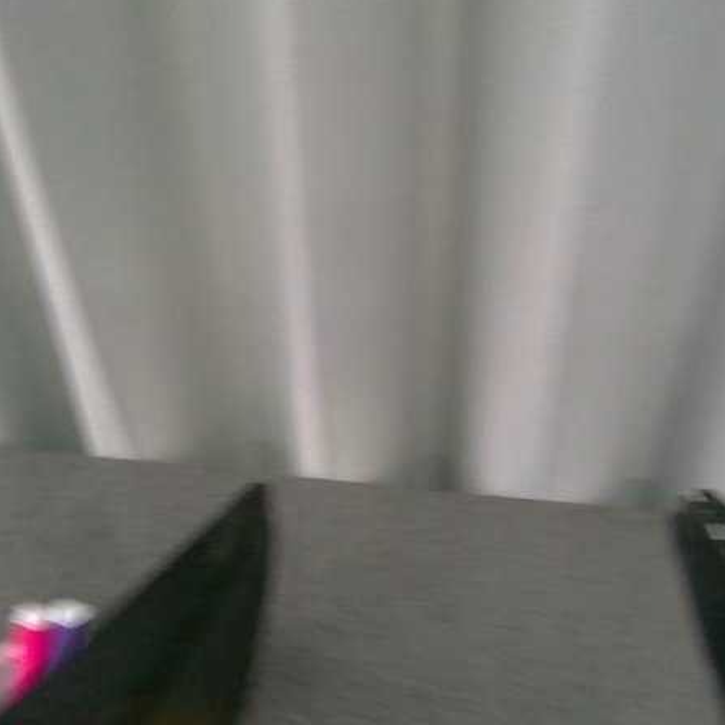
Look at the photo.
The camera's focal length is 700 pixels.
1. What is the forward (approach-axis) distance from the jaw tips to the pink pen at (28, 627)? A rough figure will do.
The pink pen at (28, 627) is 11 cm ahead.
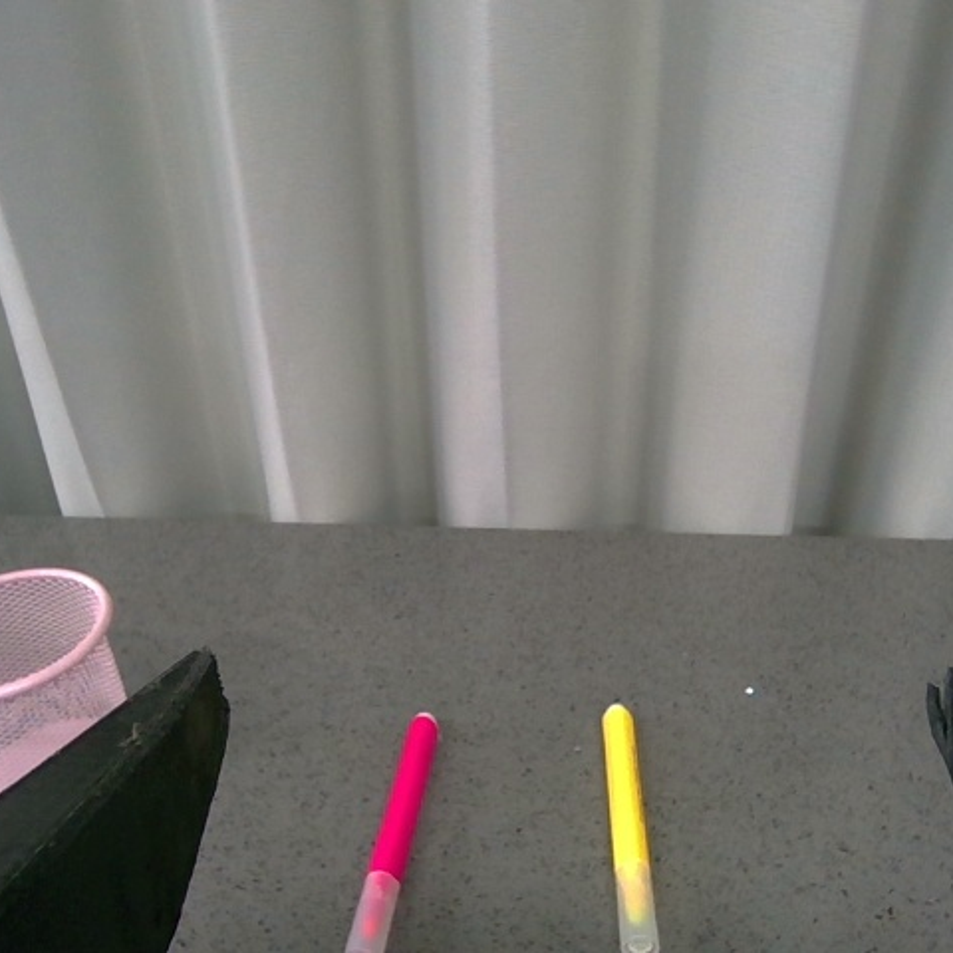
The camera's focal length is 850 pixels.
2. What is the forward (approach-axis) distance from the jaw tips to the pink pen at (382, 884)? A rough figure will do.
The pink pen at (382, 884) is 15 cm ahead.
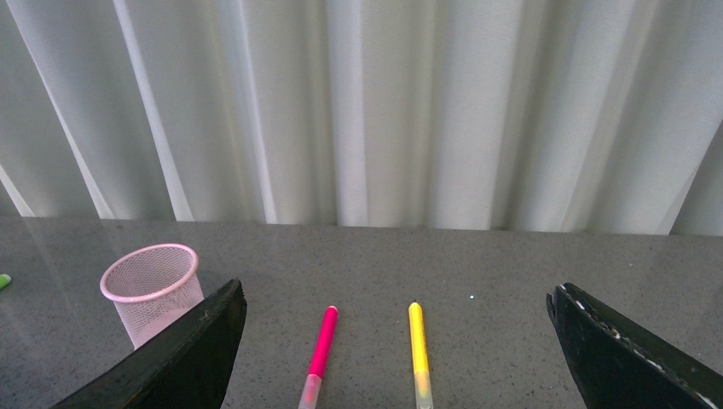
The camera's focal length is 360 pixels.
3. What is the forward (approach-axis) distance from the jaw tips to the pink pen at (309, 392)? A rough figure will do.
The pink pen at (309, 392) is 14 cm ahead.
